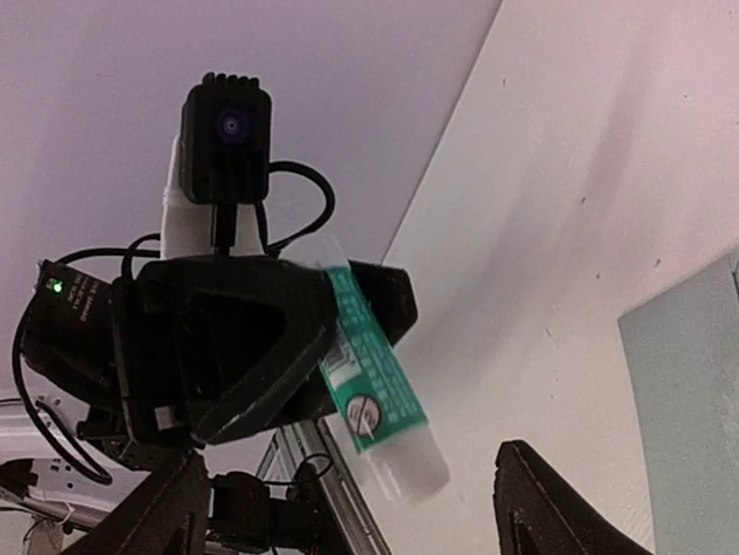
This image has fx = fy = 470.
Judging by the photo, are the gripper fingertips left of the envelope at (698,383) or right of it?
left
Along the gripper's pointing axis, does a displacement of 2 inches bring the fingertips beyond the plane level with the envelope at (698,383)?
no
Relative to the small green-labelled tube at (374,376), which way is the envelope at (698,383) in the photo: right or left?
right
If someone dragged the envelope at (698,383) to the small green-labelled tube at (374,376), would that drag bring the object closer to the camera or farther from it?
closer
